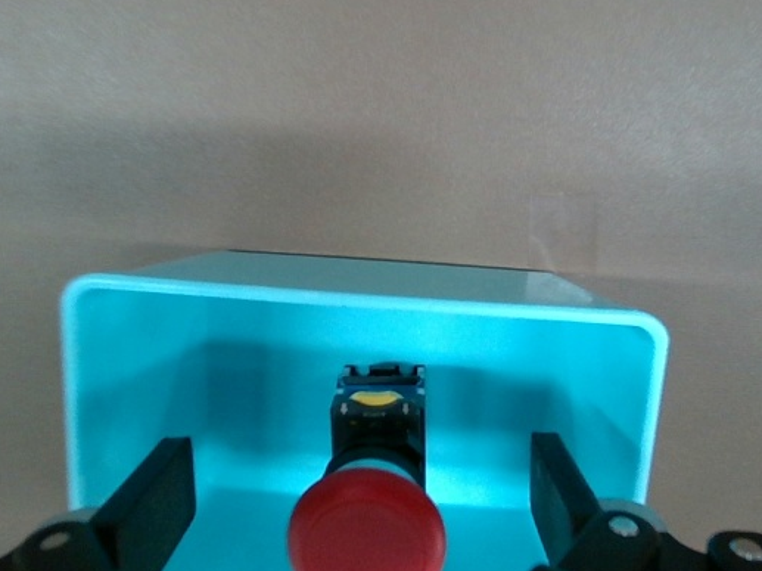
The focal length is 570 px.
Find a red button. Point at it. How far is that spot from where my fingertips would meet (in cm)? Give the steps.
Where the fingertips would meet: pixel (365, 448), depth: about 16.4 cm
Red button: pixel (364, 524), depth: about 13.6 cm
Forward = object depth - fingertip depth = 13.6 - 16.4 = -2.8 cm
Right of the fingertips: about 0.2 cm
Down from the fingertips: about 0.7 cm
Total distance = sqrt(forward^2 + right^2 + down^2) = sqrt((-2.8)^2 + 0.2^2 + 0.7^2) = 2.9 cm
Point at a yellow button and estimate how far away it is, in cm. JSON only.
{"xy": [375, 399], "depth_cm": 16.6}
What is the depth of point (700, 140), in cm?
19.5
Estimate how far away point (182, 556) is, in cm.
18.9
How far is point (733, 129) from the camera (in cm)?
19.4
